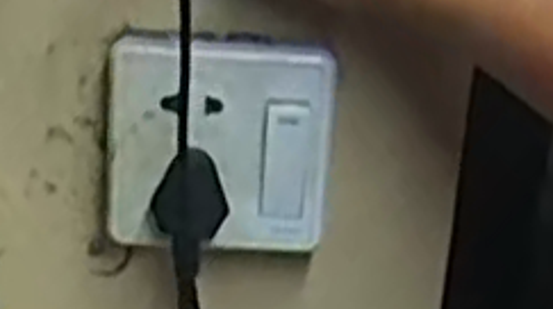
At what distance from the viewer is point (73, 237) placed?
0.55m

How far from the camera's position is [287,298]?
557 mm

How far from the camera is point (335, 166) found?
543 millimetres

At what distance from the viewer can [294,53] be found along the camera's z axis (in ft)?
1.67

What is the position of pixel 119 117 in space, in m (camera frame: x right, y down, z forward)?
(-0.063, -0.015, 0.512)

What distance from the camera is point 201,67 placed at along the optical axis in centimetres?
50.8

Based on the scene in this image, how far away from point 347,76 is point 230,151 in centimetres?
6.0

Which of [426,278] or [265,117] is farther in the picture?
[426,278]

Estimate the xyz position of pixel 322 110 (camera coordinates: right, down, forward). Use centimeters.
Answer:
(1.8, -1.8, 50.7)

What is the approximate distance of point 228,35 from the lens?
0.53 m

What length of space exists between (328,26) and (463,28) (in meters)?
0.10

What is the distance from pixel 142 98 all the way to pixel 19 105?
0.06m

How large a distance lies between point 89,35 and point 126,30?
0.02 metres

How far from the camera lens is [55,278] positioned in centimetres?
55.2

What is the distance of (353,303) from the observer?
0.56 m

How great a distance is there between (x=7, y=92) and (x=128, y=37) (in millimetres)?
63

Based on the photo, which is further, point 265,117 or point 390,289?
point 390,289

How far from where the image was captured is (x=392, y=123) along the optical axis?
0.54 m

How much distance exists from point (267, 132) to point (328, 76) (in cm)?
3.3

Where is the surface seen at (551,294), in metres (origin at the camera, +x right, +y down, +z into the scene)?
(0.294, 0.149, 1.348)
